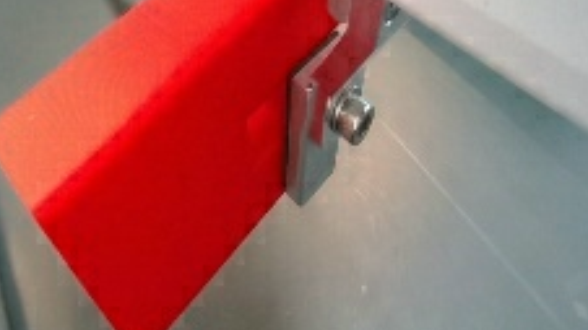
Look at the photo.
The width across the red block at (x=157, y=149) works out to 3.4 inches.
